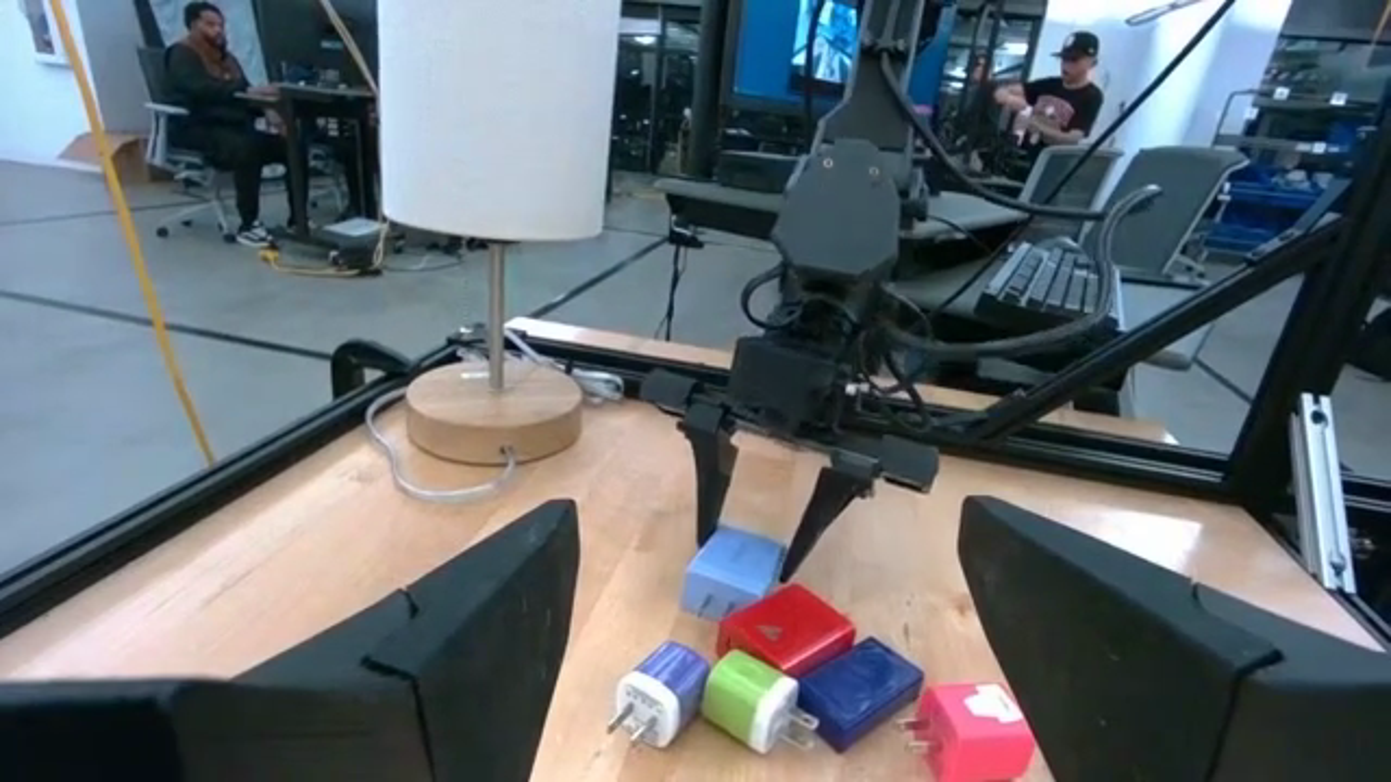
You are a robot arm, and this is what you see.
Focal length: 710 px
### To slide the red block at (968, 726) away from the centre of the photo, which side of it should I push, right or left?
left

### In pixel coordinates with the origin at the top-left and y increasing downward, which has the larger y value: the red block at (968, 726) or the pale blue block at (731, 572)?
the red block

### To move the red block at (968, 726) to the centre of the picture, should it be slid left or right?
left

